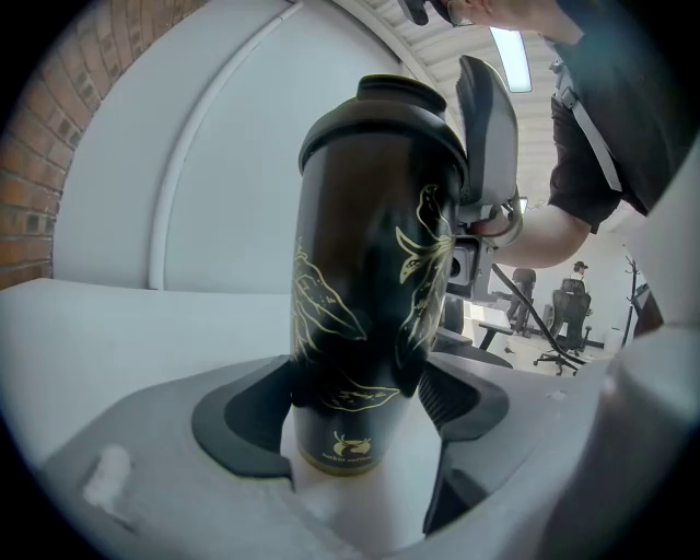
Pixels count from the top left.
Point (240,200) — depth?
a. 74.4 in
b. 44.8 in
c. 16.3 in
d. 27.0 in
c

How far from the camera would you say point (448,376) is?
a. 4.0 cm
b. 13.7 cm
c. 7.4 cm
c

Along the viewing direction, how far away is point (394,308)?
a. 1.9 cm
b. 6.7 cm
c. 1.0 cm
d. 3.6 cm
b

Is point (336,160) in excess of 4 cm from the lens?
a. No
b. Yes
b

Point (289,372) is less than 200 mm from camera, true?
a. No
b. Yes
b

